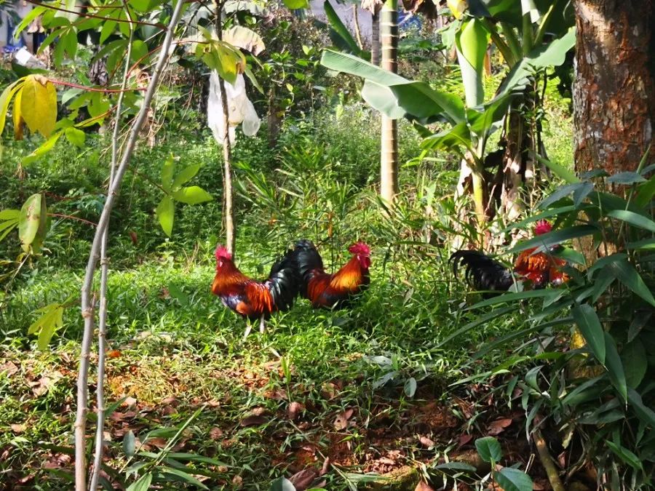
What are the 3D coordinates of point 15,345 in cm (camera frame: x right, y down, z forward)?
(-157, 50, 371)

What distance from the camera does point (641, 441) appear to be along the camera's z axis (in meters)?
2.48

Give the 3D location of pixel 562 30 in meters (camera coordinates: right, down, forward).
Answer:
(1.67, -1.53, 5.26)

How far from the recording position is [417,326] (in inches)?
150

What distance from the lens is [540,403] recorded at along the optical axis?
269 cm

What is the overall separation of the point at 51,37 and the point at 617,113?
1979mm

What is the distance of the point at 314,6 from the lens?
14773 mm

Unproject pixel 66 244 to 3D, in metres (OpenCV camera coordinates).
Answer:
(-2.19, -0.01, 6.19)

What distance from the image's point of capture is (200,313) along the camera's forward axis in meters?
4.20

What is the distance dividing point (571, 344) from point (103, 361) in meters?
1.94

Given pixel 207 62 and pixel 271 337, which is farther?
pixel 271 337

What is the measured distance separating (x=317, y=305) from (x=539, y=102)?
2278mm

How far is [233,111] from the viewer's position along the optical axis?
6.19 m

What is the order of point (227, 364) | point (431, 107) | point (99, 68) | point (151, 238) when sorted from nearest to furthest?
point (227, 364)
point (431, 107)
point (151, 238)
point (99, 68)

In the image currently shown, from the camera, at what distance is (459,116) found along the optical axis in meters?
5.06

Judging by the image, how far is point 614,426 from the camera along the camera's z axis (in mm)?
2537

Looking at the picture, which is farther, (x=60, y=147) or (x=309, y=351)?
(x=60, y=147)

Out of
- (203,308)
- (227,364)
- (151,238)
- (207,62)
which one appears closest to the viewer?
(207,62)

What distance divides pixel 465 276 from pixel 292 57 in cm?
790

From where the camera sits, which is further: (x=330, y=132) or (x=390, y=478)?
(x=330, y=132)

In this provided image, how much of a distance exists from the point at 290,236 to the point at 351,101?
6213mm

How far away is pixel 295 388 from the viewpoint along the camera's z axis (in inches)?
131

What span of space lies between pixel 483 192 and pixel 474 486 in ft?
9.19
